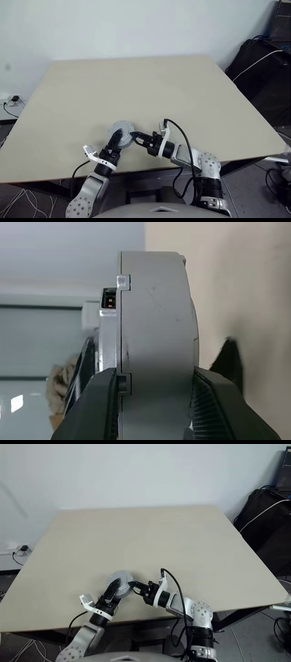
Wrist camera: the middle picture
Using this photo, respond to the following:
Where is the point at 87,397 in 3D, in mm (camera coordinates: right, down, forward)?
(-16, 18, 72)

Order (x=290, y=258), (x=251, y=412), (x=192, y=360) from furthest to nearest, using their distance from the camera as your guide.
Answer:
(x=290, y=258), (x=192, y=360), (x=251, y=412)

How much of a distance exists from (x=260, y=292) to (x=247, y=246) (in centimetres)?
4.3

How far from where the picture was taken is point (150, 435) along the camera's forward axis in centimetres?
10.1

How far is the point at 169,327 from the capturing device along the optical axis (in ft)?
0.308

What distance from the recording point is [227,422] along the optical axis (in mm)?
68

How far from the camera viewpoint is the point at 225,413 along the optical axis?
0.229 ft

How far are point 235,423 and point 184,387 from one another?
0.089 ft

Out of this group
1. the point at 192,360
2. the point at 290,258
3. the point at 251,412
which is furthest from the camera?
the point at 290,258

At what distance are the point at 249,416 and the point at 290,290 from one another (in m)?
0.138

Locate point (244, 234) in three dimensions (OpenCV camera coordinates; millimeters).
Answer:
(80, -78, 232)

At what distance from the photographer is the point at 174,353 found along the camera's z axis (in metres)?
0.092

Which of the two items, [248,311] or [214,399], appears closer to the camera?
[214,399]

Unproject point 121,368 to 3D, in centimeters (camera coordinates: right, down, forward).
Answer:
(-0.8, 1.3, 9.0)

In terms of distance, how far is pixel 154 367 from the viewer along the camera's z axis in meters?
0.091

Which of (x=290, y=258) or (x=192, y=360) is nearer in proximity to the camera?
(x=192, y=360)

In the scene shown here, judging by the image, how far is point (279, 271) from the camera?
191 mm

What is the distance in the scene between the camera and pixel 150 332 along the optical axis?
9.3cm

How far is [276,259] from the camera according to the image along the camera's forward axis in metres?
0.195

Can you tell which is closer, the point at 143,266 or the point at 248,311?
the point at 143,266

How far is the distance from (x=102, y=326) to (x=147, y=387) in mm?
36

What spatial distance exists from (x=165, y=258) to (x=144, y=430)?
2.64 inches
